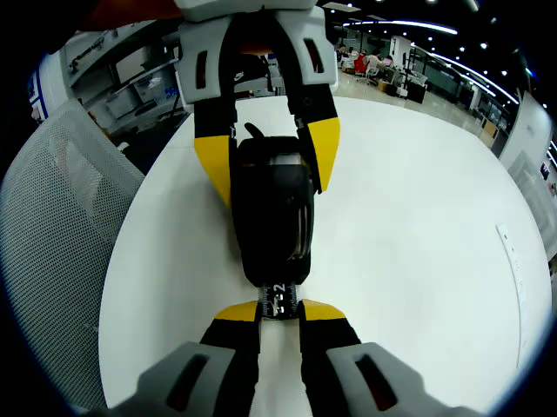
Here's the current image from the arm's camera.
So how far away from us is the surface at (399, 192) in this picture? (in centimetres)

About 19.2 centimetres.

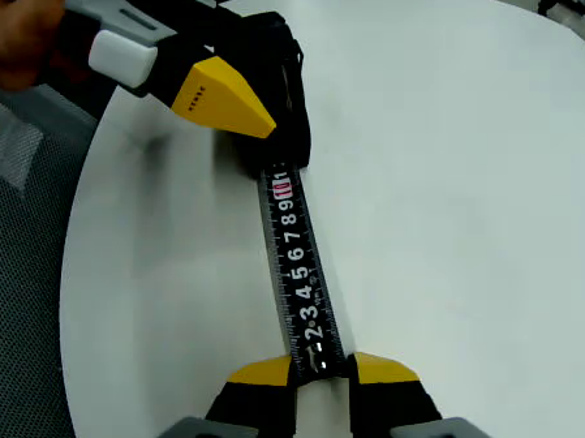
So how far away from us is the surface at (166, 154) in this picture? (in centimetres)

About 20.3 centimetres.

